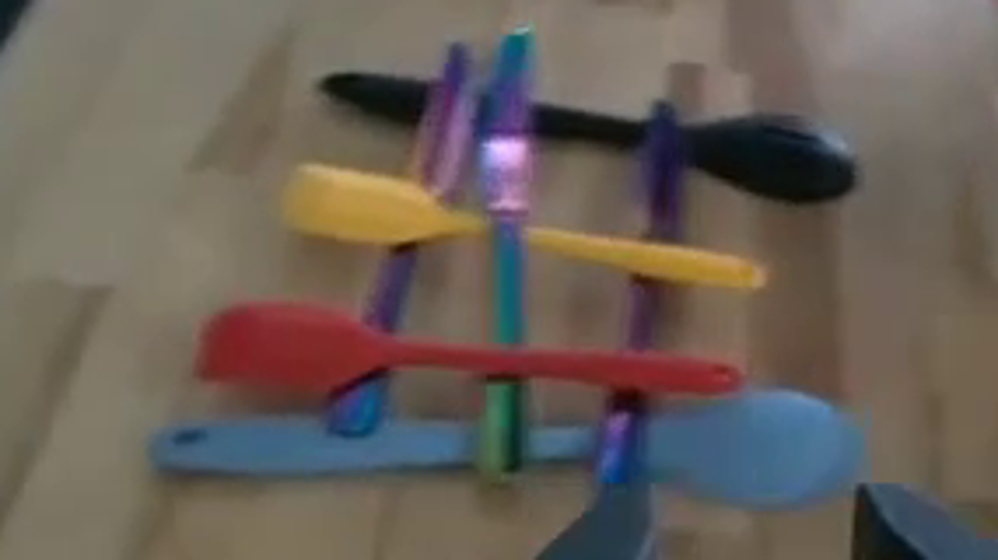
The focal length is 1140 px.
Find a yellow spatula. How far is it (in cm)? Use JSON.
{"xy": [365, 208], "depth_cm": 47.4}
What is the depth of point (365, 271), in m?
0.49
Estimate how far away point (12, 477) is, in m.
0.40
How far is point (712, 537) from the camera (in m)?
0.44
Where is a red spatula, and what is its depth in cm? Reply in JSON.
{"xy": [278, 344], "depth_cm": 42.9}
